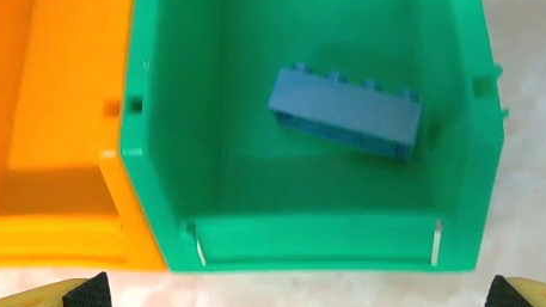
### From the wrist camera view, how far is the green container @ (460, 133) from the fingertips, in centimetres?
8.9 cm

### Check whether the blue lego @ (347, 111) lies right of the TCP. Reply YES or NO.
YES

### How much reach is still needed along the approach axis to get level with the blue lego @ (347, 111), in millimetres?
108 mm

